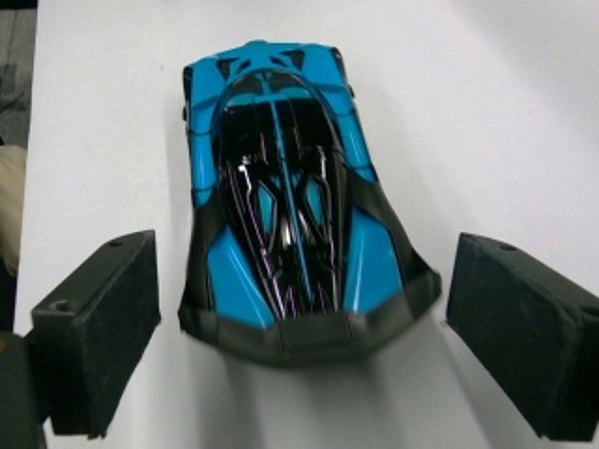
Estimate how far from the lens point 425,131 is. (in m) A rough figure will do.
0.18 m
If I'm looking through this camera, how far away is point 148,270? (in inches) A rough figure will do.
3 in
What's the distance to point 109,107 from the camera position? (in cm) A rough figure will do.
19 cm
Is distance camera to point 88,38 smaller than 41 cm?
yep
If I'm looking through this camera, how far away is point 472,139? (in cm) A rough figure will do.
18 cm
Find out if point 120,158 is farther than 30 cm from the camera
nope
